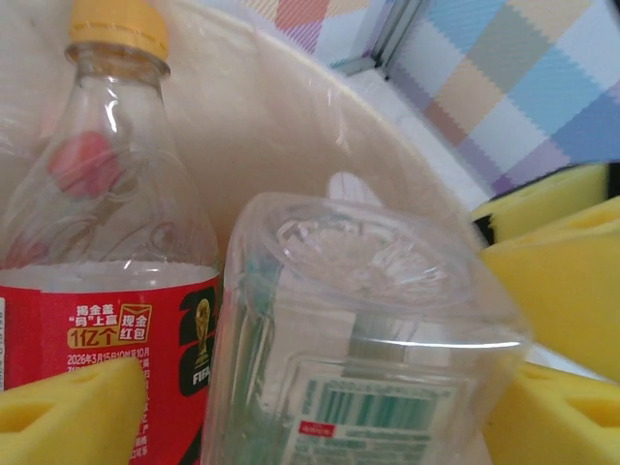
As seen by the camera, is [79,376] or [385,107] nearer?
[79,376]

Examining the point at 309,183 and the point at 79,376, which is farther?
the point at 309,183

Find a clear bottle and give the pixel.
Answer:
(367, 320)

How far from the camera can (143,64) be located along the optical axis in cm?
12.9

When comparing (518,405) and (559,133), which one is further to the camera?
(559,133)

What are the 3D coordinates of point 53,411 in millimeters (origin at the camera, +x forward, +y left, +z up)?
(66, 44, -31)

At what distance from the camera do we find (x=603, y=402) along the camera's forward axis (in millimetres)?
69

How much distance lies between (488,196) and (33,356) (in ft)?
1.92

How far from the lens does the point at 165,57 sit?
13.1 cm

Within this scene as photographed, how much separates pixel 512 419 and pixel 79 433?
82 millimetres

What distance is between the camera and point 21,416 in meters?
0.07

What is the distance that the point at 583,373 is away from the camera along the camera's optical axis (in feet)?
0.27

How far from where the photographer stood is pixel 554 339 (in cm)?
8.3

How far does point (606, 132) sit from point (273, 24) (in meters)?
0.45

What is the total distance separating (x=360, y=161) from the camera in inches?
5.62

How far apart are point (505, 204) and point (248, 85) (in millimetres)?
108

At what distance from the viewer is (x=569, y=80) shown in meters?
0.49

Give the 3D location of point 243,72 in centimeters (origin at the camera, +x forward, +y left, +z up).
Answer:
(14.7, 2.4, 6.3)
